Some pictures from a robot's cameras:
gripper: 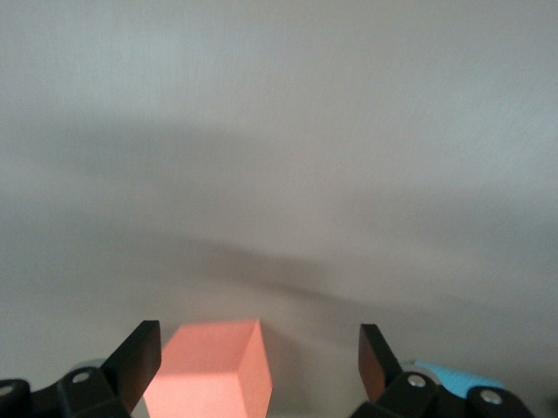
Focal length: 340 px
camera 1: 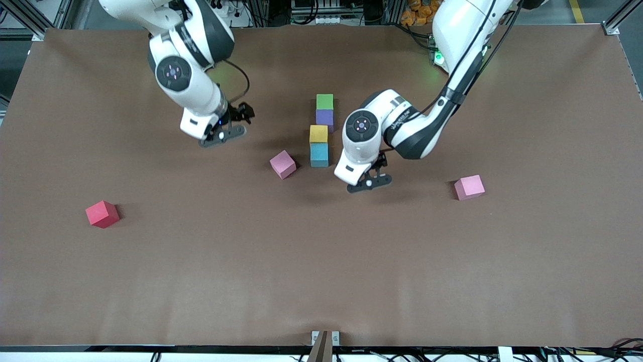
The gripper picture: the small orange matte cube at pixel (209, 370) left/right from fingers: 32 mm left
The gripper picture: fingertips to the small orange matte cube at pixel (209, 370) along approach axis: 31 mm
